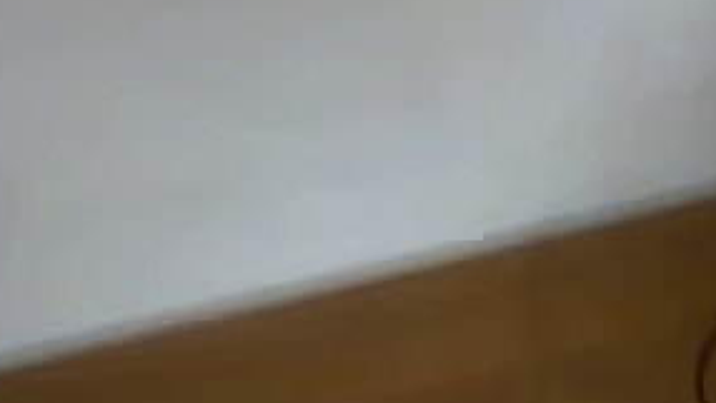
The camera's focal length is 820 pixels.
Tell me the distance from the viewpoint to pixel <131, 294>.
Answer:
Around 691 millimeters.
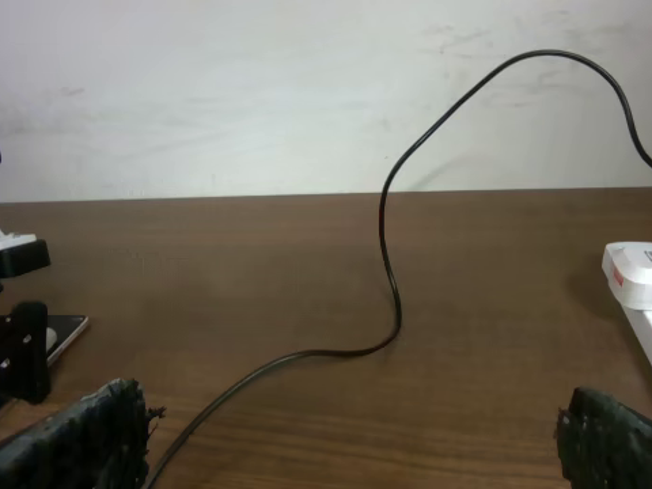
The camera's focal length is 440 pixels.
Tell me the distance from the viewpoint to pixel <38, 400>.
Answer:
Around 347 millimeters.
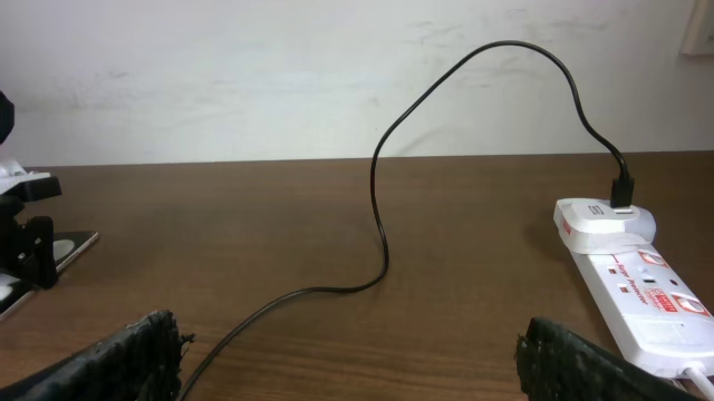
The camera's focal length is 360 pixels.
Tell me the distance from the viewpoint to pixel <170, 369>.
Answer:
Around 91 millimeters.
